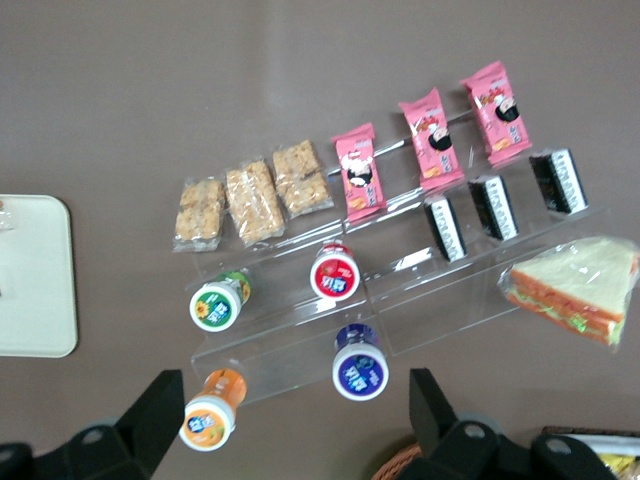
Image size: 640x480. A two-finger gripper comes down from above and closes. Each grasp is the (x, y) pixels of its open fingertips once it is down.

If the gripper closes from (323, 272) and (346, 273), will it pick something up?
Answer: No

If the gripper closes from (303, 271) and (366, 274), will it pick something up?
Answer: Yes

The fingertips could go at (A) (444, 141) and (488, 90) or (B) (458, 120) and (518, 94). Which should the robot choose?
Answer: B

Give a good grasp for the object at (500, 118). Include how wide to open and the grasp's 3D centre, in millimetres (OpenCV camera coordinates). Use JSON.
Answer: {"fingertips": [[469, 148], [517, 100]], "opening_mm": 89, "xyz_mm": [231, -159, 525]}

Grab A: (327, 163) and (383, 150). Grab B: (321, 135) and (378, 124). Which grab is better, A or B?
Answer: A

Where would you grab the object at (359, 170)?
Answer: [[335, 181], [382, 171]]

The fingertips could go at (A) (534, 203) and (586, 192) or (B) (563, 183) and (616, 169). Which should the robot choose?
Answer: A

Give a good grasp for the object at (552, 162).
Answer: [[526, 193], [583, 165]]

